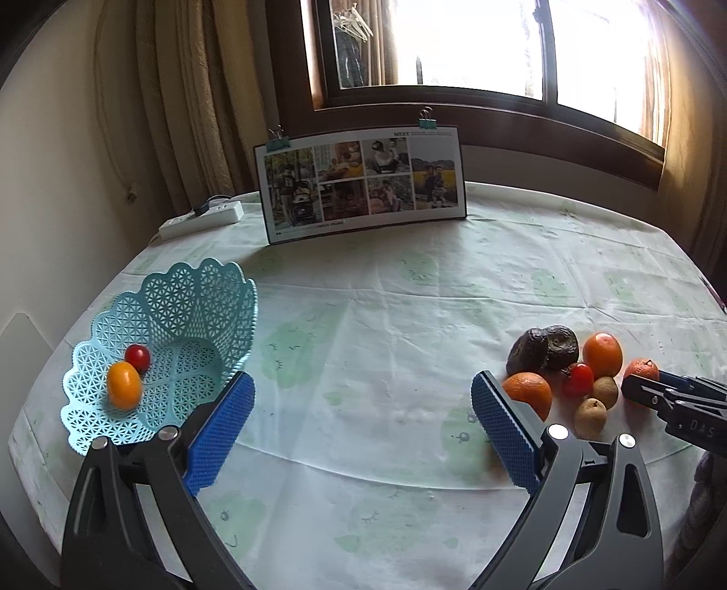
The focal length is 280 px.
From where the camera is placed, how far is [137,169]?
0.575 m

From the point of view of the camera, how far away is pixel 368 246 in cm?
34.5

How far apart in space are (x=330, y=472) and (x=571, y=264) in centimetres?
35.3

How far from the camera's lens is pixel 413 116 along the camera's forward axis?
631 mm

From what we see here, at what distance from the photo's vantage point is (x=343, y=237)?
370mm

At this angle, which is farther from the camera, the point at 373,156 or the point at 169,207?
the point at 169,207

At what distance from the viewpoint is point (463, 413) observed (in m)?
0.168

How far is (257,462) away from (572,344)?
9.63 inches

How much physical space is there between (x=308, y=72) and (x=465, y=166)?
0.521m

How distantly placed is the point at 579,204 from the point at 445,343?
0.451m

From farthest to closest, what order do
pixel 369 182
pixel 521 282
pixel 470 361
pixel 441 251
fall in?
pixel 369 182 > pixel 441 251 > pixel 521 282 > pixel 470 361

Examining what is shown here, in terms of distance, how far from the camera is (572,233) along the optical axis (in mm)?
343

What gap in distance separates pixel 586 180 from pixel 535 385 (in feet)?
2.662

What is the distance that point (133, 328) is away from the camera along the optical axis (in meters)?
0.224

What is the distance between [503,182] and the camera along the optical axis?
2.160 feet

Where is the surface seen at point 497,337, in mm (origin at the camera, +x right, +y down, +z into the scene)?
(115, 34, 214)

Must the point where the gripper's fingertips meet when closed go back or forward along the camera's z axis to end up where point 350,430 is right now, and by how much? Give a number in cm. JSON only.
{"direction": "forward", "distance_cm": 3.8}

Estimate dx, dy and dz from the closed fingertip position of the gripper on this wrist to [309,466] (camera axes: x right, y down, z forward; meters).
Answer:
(-0.032, 0.071, 0.019)

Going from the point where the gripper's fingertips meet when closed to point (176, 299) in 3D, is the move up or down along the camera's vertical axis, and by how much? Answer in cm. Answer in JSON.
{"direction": "up", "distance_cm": 3.3}

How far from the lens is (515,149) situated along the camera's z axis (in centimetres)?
60.5

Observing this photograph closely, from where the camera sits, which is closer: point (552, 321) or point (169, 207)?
point (552, 321)

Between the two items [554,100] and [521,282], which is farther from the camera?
[554,100]

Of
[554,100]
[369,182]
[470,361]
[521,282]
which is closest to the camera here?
[470,361]

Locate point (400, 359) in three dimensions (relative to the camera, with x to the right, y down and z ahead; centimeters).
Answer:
(3.1, 4.7, 20.9)

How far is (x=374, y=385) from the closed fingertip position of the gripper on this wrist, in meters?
0.070

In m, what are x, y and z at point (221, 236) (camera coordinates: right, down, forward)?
(-0.234, -0.102, 0.420)

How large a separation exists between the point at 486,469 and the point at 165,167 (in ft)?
3.211
